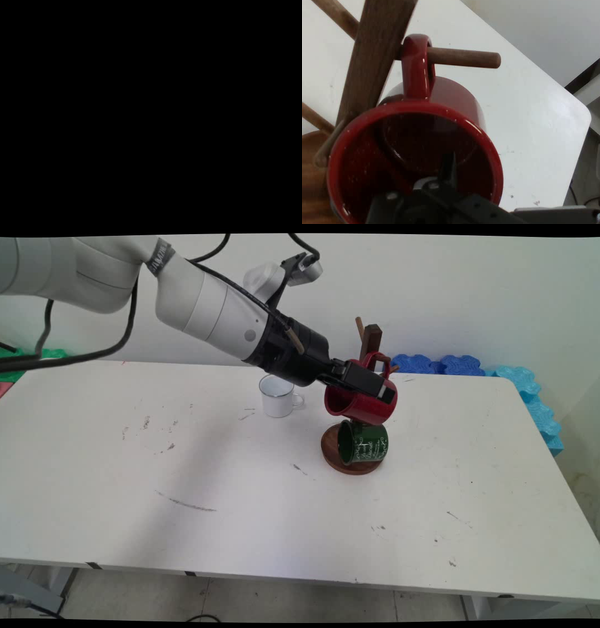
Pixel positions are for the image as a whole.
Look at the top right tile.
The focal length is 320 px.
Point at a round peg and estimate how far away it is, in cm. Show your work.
Pixel: (466, 58)
Edge pixels: (428, 55), (500, 61)
Size in the image = sqrt((500 - 428)**2 + (61 - 55)**2) = 72 px
Actual size ~ 4.3 cm
Distance = focal length * actual size / size in the image = 320 * 4.3 / 72 = 19.1 cm
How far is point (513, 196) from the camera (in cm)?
50.0
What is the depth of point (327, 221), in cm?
35.5
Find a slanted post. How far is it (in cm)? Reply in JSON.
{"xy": [376, 56], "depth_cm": 18.9}
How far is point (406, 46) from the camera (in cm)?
18.9
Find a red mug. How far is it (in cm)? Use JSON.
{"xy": [416, 157], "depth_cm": 25.5}
